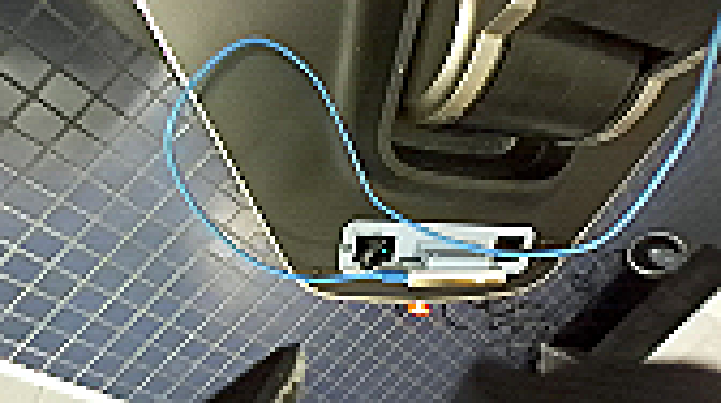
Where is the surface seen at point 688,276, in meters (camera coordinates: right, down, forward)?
(0.823, 0.158, 0.941)

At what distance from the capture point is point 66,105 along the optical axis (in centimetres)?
52.1

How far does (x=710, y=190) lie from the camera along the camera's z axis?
3.686ft

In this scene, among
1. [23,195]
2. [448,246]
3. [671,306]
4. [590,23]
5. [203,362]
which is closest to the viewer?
[590,23]

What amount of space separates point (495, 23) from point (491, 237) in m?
0.23

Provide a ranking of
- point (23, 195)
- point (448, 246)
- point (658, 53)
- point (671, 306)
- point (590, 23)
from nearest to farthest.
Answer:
point (590, 23) → point (658, 53) → point (448, 246) → point (23, 195) → point (671, 306)

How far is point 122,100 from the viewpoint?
540 millimetres

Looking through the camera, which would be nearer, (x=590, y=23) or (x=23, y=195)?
(x=590, y=23)

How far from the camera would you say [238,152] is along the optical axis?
291mm

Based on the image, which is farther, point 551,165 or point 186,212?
point 186,212

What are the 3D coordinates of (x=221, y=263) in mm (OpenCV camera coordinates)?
(-244, 93, 702)

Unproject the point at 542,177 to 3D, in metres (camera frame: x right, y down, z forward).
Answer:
(0.182, -0.034, 0.372)

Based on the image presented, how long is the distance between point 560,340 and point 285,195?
1.19 metres

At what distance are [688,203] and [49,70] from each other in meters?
1.51

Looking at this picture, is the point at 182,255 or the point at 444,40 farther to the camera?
the point at 182,255

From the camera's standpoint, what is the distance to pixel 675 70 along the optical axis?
0.880ft

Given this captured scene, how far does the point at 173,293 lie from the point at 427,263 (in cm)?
53.3

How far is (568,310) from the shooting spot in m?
1.14

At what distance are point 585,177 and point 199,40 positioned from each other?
40.4 cm

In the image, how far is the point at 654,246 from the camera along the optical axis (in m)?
1.06

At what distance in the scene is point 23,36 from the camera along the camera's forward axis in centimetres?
47.7

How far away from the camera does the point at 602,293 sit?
1.16 m

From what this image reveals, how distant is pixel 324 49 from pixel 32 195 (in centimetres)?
52.9
